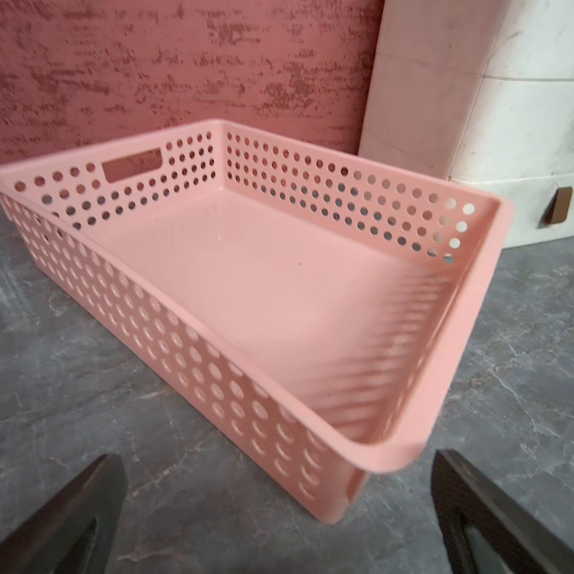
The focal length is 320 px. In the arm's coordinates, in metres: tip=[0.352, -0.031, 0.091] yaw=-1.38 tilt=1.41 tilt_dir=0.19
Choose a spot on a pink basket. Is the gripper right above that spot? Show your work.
Pink basket: at (286, 268)
Spot straight below the gripper: (270, 563)
Error right in the picture ≈ 0.009 m
Error up in the picture ≈ 0.211 m
Picture right, in the arm's axes = (cos(yaw), sin(yaw)) = (cos(-1.38), sin(-1.38)) = (0.190, -0.982)
Picture up, in the arm's axes = (-sin(yaw), cos(yaw)) = (0.982, 0.190)
Move = error right · picture right + error up · picture up = 0.009 · (0.190, -0.982) + 0.211 · (0.982, 0.190) = (0.209, 0.031) m
Goal = tip + move = (0.352, -0.031) + (0.209, 0.031) = (0.561, 0.000) m
Distance to move = √(0.209² + 0.031²) = 0.211 m
Lined up (within 0.02 m)? 0.211 ≥ 0.02, so no
